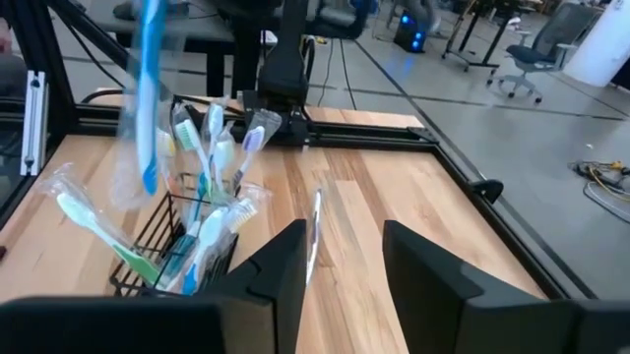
Is the spot at (98, 293) less than 20 centimetres away from where the picture was taken? True or false? -> false
the spot at (450, 79) or the spot at (520, 196) nearer to camera -> the spot at (520, 196)
Measure the straight-line distance from the spot at (98, 293) to the spot at (94, 238). Measure in centimeters. Roughly is fine. Spell it out. -> eight centimetres
Measure the straight-line distance from the spot at (520, 196) to the spot at (612, 171). Measure in centimeters. Roughly is fine. Spell it out. -> one hundred forty-two centimetres
Compare the spot at (94, 238) with the spot at (467, 131): which one is closer to the camera? -> the spot at (94, 238)
Need depth of the spot at (612, 171) from the camera. Measure in centimeters. Roughly is fine. Spell it out. -> two hundred ninety-nine centimetres
